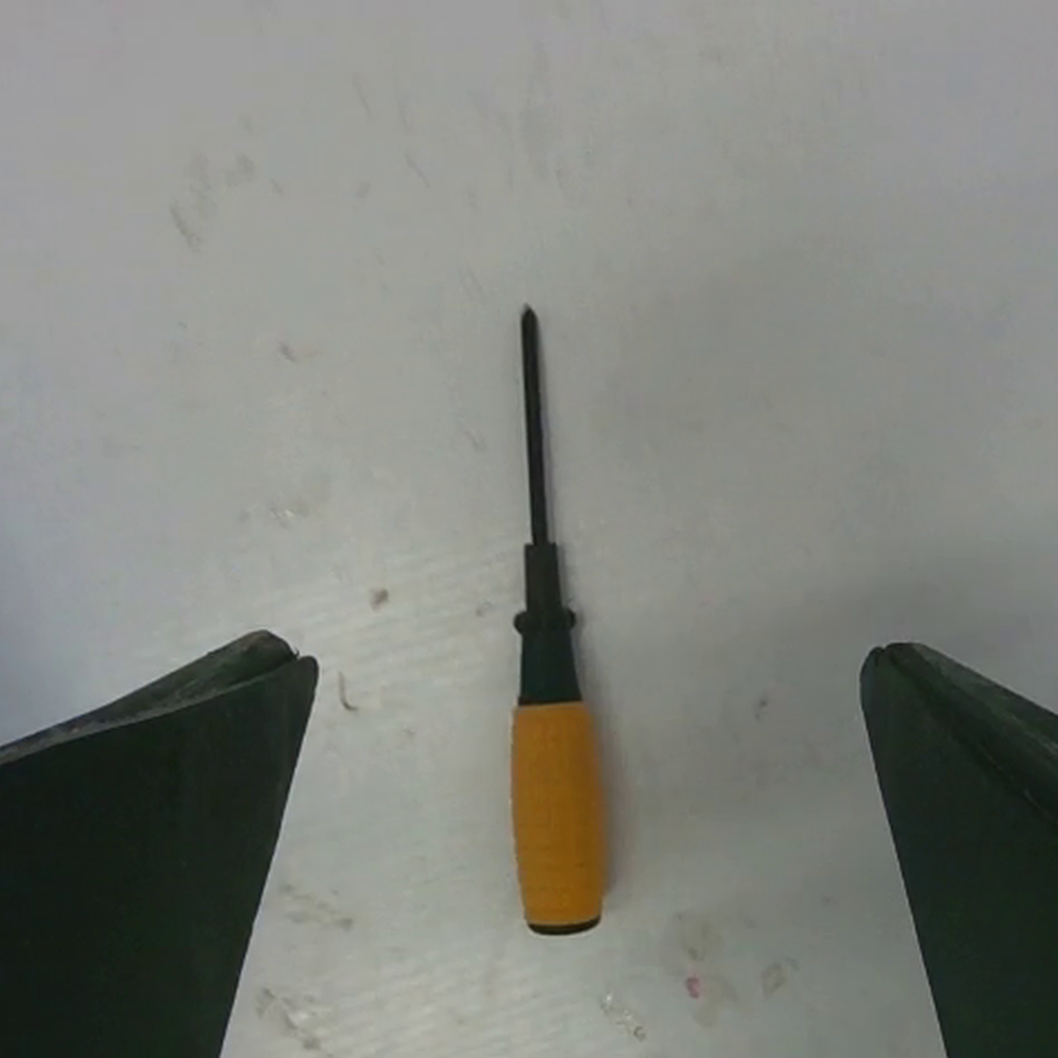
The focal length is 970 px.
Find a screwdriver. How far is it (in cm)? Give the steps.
Pixel: (550, 748)
Edges: (532, 311), (563, 935)
Size in the image = sqrt((563 - 532)^2 + (935 - 311)^2) = 625 px
Physical size: about 16.0 cm
Depth = focal length * physical size / size in the image = 970 * 16.0 / 625 = 24.8 cm
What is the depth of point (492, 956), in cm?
25.2
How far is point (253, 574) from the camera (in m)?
0.264
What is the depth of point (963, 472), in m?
0.254
